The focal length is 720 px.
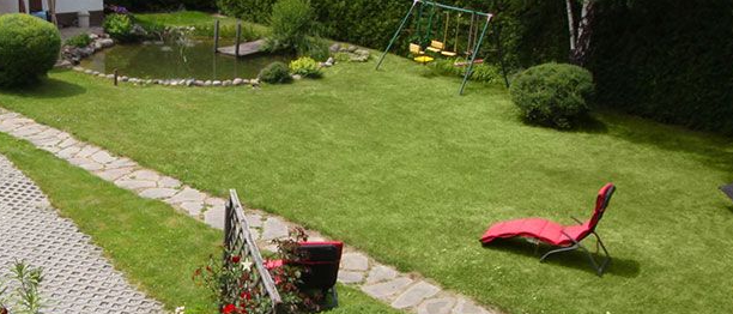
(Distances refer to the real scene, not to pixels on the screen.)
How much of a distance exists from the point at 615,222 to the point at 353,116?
15.2 feet

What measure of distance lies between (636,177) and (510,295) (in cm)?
427

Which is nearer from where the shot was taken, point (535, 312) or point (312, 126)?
point (535, 312)

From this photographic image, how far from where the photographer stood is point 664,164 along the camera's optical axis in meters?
11.3

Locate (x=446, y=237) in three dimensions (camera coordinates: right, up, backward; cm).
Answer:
(78, -84, -819)

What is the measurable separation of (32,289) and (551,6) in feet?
38.7

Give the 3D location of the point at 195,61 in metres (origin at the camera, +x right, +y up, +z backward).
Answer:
(-3.98, 2.20, -16.14)

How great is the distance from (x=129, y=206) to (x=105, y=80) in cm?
633

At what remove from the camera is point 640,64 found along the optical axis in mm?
13564

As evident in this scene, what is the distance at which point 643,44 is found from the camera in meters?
13.5

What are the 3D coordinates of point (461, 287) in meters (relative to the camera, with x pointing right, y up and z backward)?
(0.82, -1.20, -7.26)

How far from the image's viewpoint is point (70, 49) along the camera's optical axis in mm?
15366

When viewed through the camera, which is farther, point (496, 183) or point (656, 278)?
point (496, 183)

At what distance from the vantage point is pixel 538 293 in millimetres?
7311

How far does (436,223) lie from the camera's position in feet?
27.9

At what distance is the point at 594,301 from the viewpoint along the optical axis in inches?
288

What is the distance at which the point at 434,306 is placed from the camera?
6.91 m

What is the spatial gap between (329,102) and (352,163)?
10.6ft

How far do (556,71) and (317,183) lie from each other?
5.35m

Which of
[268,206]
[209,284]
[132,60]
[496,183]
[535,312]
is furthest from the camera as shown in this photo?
[132,60]

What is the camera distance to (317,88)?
46.6 feet

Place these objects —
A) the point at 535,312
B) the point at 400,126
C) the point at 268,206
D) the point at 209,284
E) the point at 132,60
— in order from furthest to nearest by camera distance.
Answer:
the point at 132,60 → the point at 400,126 → the point at 268,206 → the point at 535,312 → the point at 209,284

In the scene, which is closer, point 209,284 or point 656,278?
point 209,284
